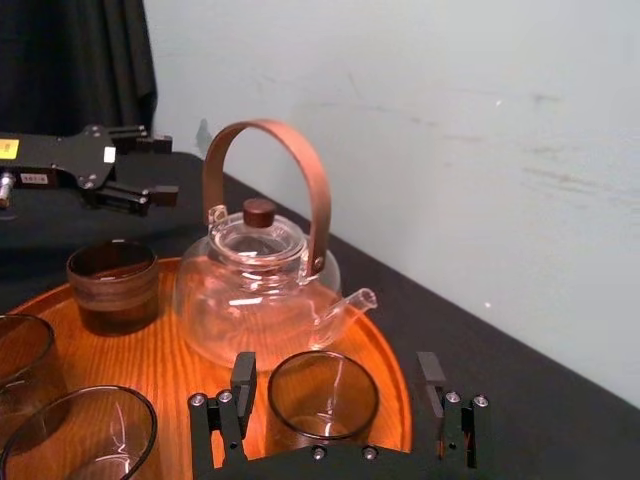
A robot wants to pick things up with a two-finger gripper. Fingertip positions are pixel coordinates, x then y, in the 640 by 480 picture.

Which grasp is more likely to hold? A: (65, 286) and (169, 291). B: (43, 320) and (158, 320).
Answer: A

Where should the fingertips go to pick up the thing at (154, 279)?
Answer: [[57, 298], [170, 280]]

